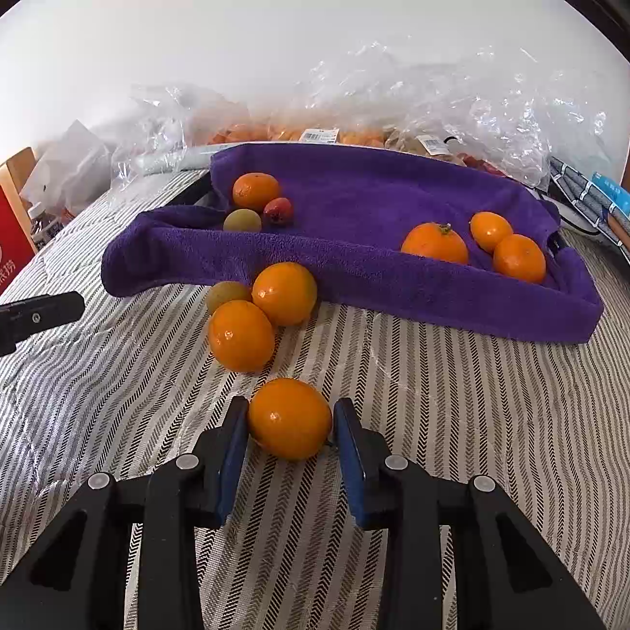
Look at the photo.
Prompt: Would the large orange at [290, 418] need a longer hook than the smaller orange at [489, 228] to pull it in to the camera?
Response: No.

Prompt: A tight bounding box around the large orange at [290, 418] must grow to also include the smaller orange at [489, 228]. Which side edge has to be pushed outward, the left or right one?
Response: Right.

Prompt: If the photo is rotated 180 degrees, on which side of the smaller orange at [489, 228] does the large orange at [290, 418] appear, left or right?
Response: Right.

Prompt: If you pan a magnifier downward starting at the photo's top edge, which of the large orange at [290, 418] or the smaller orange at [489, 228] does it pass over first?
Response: The smaller orange.

